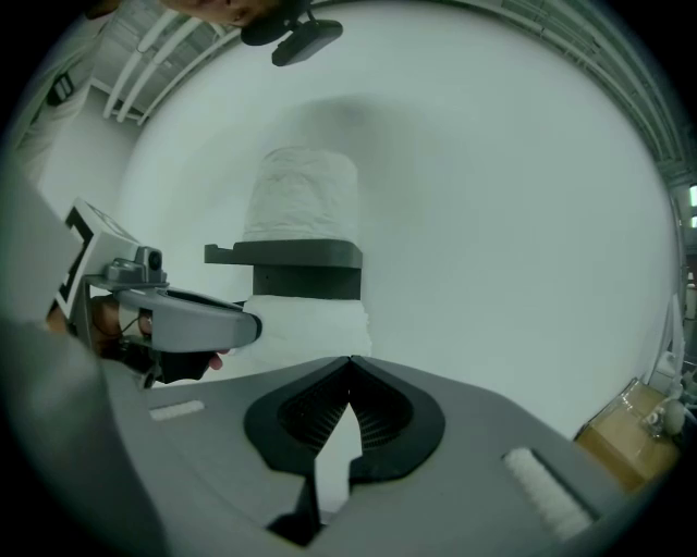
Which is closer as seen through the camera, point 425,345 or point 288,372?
point 288,372

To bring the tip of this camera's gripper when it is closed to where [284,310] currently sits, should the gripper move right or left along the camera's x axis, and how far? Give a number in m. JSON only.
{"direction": "left", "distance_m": 0.046}

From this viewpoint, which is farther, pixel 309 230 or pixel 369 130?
pixel 369 130

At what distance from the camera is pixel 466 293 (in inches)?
7.13

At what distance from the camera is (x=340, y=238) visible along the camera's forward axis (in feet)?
0.489

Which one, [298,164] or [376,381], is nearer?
[376,381]

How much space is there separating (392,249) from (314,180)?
119mm

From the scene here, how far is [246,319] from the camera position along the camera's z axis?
4.34 inches

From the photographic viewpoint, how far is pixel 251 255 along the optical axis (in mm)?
131

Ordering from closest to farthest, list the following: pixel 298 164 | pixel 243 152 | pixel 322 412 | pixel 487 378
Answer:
pixel 322 412
pixel 298 164
pixel 487 378
pixel 243 152

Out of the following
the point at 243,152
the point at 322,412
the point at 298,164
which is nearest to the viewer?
the point at 322,412

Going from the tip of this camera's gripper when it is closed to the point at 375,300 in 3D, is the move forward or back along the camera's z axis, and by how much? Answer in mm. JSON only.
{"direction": "forward", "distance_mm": 97}

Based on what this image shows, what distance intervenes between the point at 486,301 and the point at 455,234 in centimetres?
9.6

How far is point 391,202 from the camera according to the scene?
196mm

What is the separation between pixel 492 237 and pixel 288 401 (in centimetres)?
26.2

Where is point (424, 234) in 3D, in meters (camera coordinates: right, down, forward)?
(0.091, -0.051, 0.190)

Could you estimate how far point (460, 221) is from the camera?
7.12 inches

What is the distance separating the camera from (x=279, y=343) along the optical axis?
122mm

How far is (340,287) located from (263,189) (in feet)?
0.459

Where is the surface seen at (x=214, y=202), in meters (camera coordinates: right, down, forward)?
(-0.264, -0.142, 0.249)

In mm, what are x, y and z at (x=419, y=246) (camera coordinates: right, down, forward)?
(85, -36, 191)

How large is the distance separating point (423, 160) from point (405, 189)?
2.14 inches

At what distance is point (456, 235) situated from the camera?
18.2cm

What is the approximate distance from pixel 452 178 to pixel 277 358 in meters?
0.285

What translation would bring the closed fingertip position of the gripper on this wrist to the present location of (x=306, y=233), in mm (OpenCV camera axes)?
(-30, -89, 27)

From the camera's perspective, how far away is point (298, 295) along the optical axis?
22.0 centimetres

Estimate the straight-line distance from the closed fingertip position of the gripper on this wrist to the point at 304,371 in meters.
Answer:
0.031
